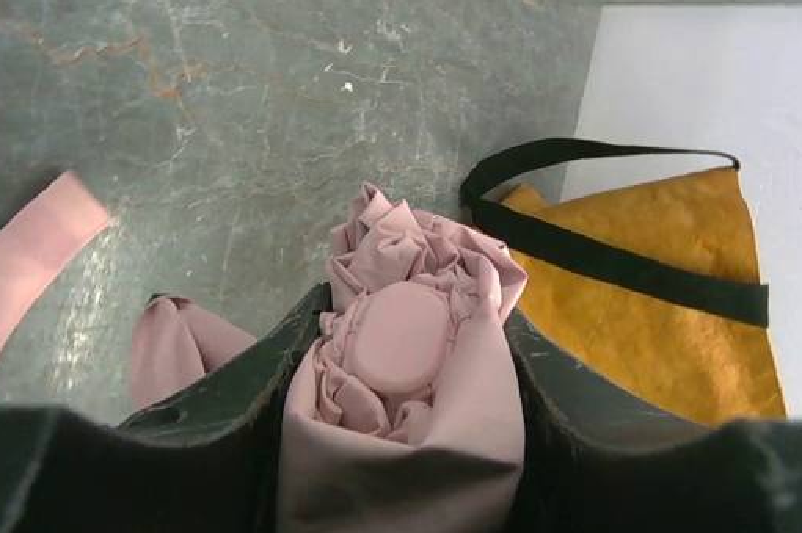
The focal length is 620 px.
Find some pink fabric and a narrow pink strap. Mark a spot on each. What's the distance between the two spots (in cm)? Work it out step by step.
Pink fabric: pixel (402, 450), depth ~ 8.3 cm
Narrow pink strap: pixel (36, 245), depth ~ 23.3 cm
Gap in the image plane ~ 14.5 cm
Depth gap = 23.3 - 8.3 = 15.0 cm
Straight-line distance = sqrt(gap in the image plane**2 + depth gap**2) = sqrt(14.5**2 + 15.0**2) = 20.9 cm
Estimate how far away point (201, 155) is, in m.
0.296
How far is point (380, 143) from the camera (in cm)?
43.0
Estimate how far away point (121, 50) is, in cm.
25.2
